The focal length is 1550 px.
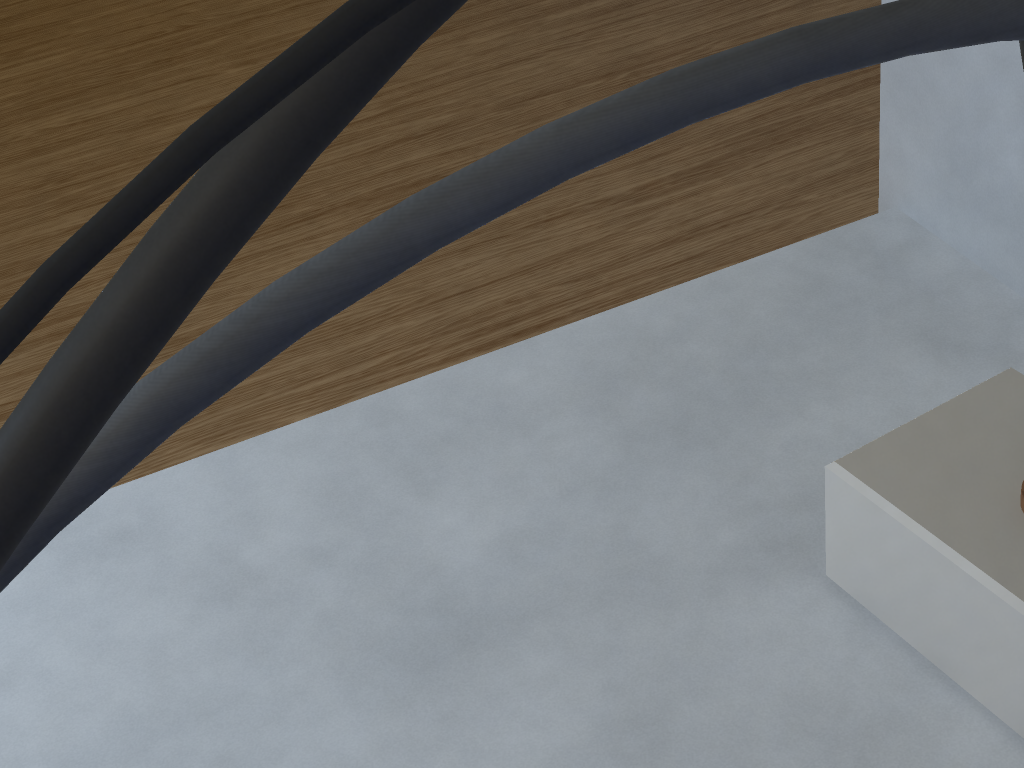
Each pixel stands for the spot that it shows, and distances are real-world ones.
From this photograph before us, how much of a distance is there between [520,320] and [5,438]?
1612 mm

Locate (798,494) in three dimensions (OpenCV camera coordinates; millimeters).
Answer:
(94, 36, 511)

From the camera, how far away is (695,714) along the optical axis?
44.3 centimetres

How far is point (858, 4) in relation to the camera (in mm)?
2403

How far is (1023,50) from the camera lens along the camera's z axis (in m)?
0.333

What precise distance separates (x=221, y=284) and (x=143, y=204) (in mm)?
1835

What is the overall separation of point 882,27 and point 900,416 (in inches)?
10.90

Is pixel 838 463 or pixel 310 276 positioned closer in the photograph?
pixel 310 276

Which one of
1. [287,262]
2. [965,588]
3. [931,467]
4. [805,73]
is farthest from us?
[287,262]

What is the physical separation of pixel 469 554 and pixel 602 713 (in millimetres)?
83

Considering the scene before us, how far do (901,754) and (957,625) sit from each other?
3.8 cm

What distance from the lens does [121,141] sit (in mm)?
2349

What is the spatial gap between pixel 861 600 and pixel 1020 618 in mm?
72

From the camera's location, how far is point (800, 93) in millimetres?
2192

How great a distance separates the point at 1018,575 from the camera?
40.4cm

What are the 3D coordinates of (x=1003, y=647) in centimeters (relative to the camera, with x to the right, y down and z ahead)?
(13.0, 6.9, 40.9)

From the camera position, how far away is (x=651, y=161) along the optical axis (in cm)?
209.0

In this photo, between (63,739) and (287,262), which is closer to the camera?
(63,739)

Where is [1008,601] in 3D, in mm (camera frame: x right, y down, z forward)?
(128, 56, 400)

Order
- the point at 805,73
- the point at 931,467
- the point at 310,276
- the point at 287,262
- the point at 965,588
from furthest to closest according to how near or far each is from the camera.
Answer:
the point at 287,262, the point at 931,467, the point at 965,588, the point at 805,73, the point at 310,276

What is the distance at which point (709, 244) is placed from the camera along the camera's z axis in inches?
74.99

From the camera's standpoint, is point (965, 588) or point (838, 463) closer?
point (965, 588)

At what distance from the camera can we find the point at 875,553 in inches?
17.59
